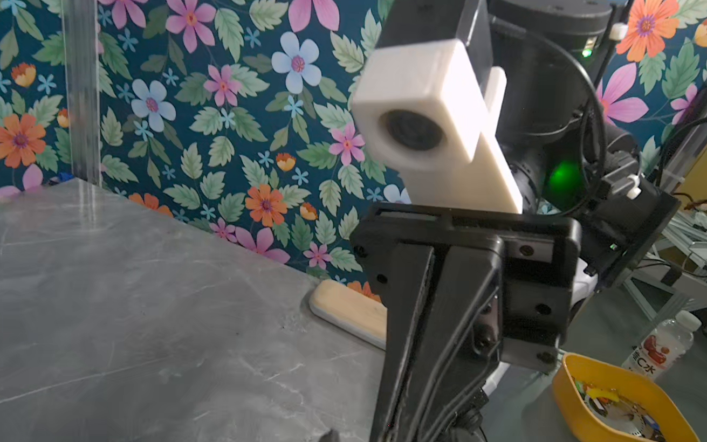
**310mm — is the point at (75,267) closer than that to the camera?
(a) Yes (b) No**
b

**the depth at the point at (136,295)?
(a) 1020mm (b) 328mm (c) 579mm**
c

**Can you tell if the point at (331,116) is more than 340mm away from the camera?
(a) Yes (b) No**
a

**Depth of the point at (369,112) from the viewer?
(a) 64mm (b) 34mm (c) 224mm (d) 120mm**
d

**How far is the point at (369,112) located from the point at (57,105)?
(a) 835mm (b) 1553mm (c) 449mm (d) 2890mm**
a

